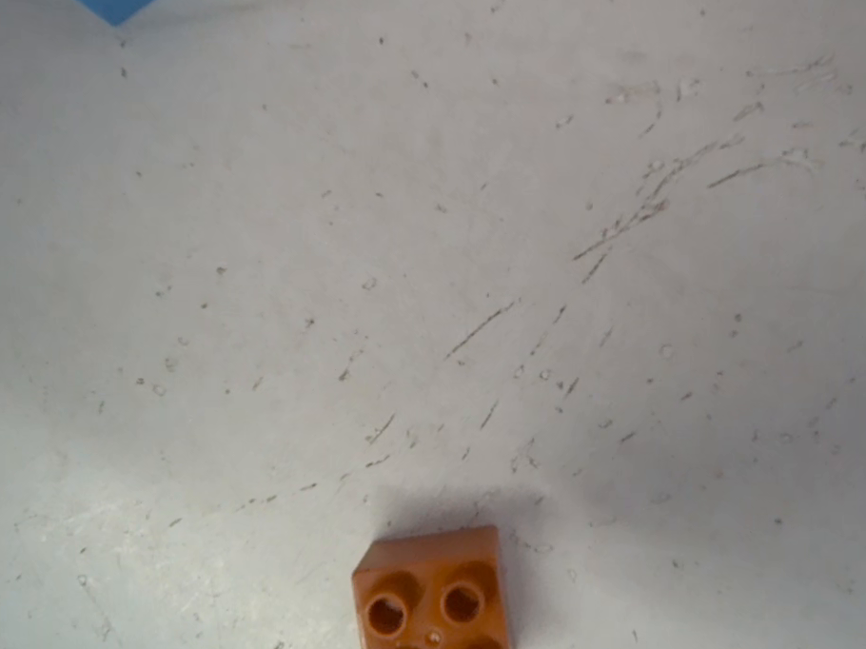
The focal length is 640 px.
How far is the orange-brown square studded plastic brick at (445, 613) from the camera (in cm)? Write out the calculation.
Real size ≈ 3.1 cm
Edges: (359, 622), (504, 607)
Size in the image = √((504 − 359)² + (622 − 607)²) = 146 px
Distance from the camera = focal length × real size / size in the image = 640 × 3.1 / 146 = 13.6 cm
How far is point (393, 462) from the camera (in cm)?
15.7
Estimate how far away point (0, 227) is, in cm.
15.7
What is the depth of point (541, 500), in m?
0.16
